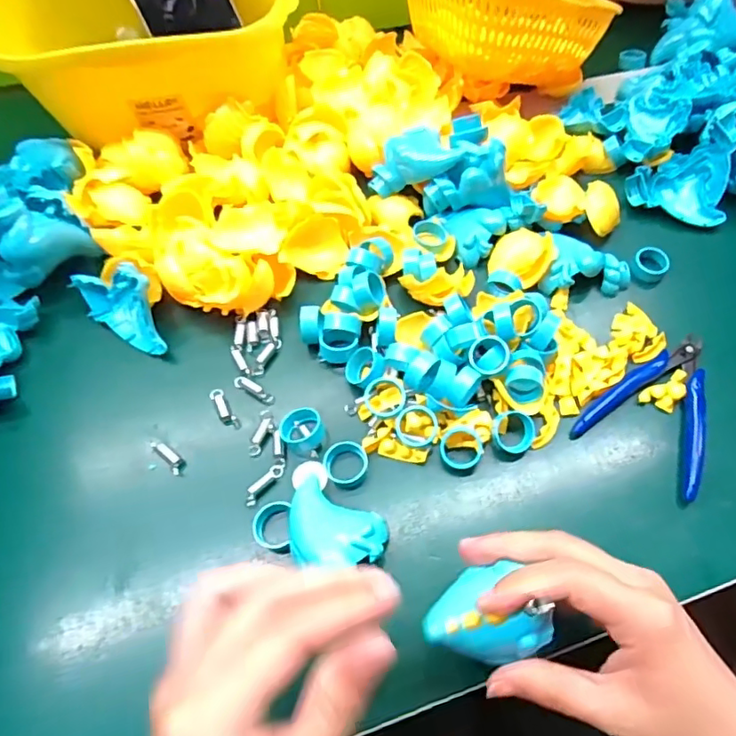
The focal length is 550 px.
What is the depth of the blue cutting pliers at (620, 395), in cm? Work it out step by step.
Edge pixels: (686, 339), (686, 504)
Real span across the view ≈ 10.9 cm
Span in pixels = 504 − 339 = 165 px
Depth = focal length × real span ÷ span in pixels = 550 × 10.9 ÷ 165 = 36.3 cm
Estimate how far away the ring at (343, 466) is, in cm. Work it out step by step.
Edge pixels: (345, 440), (345, 489)
Real span across the view ≈ 2.9 cm
Span in pixels = 489 − 440 = 49 px
Depth = focal length × real span ÷ span in pixels = 550 × 2.9 ÷ 49 = 32.6 cm
